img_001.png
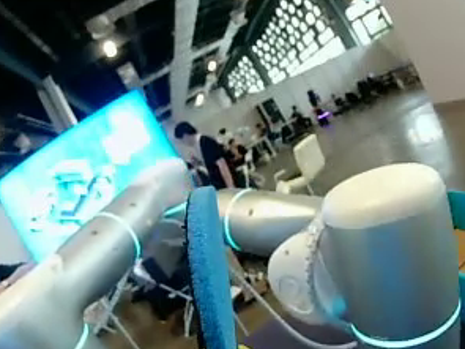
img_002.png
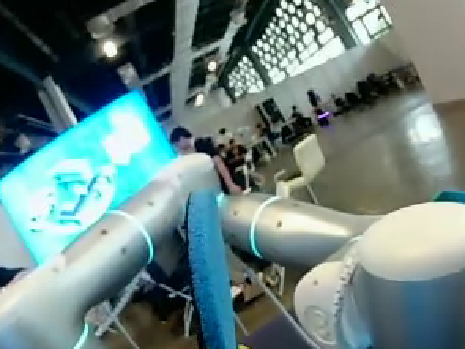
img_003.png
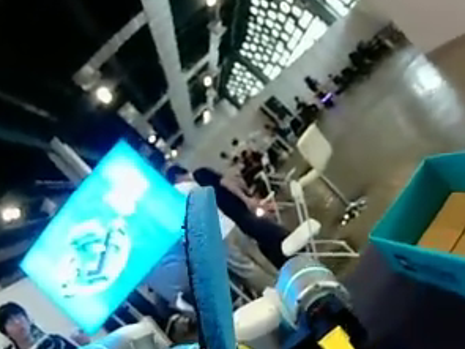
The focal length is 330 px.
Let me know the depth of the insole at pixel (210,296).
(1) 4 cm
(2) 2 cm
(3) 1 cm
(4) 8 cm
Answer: 4
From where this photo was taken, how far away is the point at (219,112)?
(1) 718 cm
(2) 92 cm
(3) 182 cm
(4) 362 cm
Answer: 1
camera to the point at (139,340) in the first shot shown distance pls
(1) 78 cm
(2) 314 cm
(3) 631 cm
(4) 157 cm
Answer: 2
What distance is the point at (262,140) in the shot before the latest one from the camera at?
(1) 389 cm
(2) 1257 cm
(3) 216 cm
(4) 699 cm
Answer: 4
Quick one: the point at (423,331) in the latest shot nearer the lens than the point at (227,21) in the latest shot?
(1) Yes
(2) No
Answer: 1
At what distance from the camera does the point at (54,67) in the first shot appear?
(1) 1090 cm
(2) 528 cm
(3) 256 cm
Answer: 2
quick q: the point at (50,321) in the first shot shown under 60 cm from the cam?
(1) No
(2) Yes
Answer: 2
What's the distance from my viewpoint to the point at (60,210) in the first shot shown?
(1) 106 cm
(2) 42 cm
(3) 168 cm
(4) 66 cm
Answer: 3
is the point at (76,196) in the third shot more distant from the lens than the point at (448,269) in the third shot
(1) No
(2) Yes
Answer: 2
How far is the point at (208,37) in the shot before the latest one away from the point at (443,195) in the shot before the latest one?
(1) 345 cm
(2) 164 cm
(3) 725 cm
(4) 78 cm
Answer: 3
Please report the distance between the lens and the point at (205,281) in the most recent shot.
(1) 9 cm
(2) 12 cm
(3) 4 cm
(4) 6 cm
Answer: 1
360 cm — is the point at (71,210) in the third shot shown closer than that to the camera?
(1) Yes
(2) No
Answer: 1
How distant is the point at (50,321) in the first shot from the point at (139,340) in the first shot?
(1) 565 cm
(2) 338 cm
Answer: 2
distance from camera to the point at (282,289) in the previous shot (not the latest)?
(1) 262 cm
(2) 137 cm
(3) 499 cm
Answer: 1
